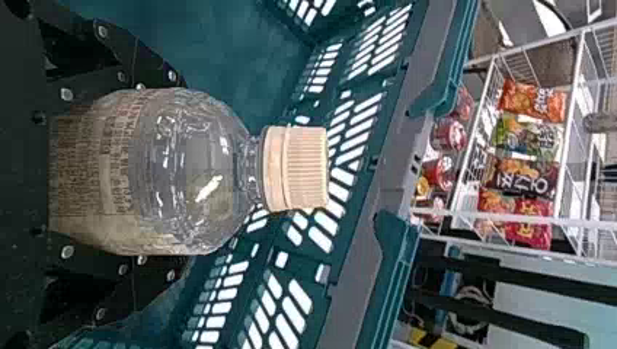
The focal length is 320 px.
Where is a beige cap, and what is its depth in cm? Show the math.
Position in the image: (294, 169)
Opposite edges: (262, 169), (326, 169)
Span in the image = 326 − 262 = 64 px
True span ≈ 2.6 cm
Distance = focal length × true span ÷ span in the image = 320 × 2.6 ÷ 64 = 13.0 cm
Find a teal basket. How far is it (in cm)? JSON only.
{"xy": [299, 287], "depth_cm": 23.6}
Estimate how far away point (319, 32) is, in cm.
42.7
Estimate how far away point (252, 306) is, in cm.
26.3
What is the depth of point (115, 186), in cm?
11.9
